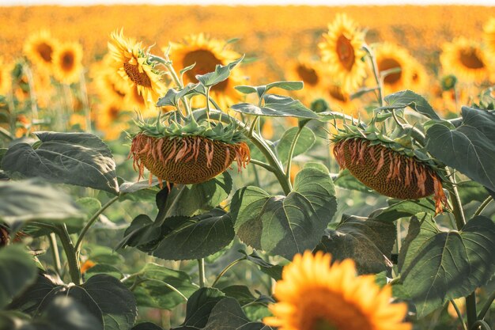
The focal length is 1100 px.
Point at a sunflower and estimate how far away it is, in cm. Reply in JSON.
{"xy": [136, 68], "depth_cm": 187.2}
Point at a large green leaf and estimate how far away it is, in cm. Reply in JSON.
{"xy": [285, 214], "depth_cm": 171.0}
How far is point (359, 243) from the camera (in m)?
1.724
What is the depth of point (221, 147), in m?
1.683
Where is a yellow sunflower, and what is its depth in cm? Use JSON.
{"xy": [344, 52], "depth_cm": 275.7}
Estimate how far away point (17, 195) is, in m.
1.271
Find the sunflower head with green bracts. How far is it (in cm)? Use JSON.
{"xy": [389, 164], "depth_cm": 167.5}
